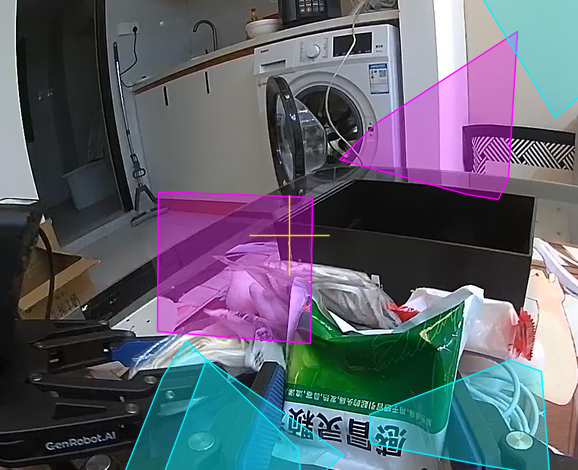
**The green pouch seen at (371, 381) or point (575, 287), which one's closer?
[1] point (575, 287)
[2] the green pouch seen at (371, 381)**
2

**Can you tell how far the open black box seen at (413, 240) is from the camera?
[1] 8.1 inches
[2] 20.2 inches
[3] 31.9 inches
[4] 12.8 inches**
1

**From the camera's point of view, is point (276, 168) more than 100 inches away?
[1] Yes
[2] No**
2

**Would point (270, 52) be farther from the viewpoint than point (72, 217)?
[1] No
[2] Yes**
1

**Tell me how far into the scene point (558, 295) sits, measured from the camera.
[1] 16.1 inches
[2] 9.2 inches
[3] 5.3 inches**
2

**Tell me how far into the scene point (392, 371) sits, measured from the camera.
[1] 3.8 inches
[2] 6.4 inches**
1

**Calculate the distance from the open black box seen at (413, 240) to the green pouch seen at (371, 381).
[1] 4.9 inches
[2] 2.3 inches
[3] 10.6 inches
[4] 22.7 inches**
1

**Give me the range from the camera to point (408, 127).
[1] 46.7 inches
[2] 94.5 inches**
1

